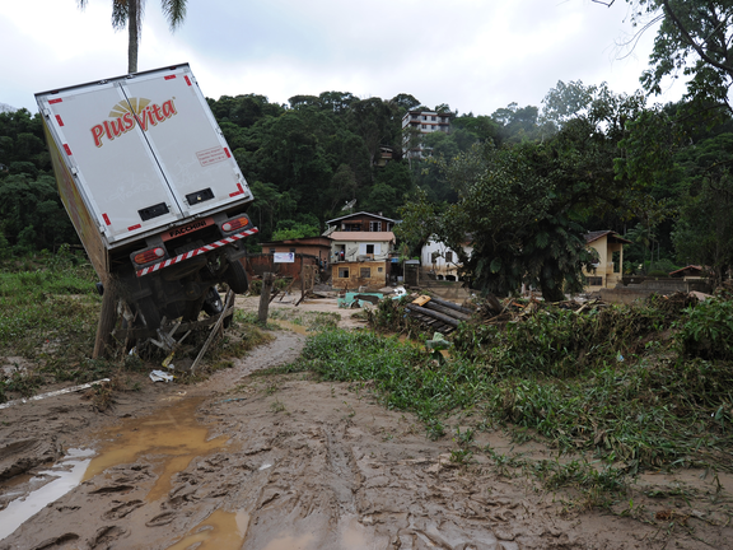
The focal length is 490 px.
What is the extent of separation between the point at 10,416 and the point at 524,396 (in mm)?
5372

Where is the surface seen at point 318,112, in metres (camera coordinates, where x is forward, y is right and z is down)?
(55.44, -5.43, -18.47)

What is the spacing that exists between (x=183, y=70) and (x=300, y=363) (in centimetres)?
508

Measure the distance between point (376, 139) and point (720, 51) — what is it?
192 feet

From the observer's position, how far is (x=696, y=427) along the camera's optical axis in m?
4.28

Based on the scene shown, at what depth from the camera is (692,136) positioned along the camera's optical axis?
6.99 metres

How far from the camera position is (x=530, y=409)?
488cm

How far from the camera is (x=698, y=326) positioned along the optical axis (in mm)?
4910

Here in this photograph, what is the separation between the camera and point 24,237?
33.6 metres

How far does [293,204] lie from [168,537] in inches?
1819

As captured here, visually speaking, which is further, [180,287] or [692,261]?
[692,261]

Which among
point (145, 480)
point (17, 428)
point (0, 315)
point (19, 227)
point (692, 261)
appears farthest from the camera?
point (19, 227)

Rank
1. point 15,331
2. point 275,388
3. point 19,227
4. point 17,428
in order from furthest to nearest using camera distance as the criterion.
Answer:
point 19,227, point 15,331, point 275,388, point 17,428

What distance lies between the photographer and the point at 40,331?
9605 millimetres

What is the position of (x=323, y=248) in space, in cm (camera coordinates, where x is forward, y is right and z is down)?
(3922, -343, -211)

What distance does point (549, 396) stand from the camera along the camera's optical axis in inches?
205

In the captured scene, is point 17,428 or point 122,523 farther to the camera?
point 17,428

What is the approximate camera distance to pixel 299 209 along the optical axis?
5093 cm

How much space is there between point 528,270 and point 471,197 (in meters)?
3.10

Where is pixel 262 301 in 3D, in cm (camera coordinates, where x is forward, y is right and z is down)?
(1361, -290, 73)

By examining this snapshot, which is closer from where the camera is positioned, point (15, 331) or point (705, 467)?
point (705, 467)

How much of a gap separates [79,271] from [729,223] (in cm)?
3258

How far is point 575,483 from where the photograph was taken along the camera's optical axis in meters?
3.46
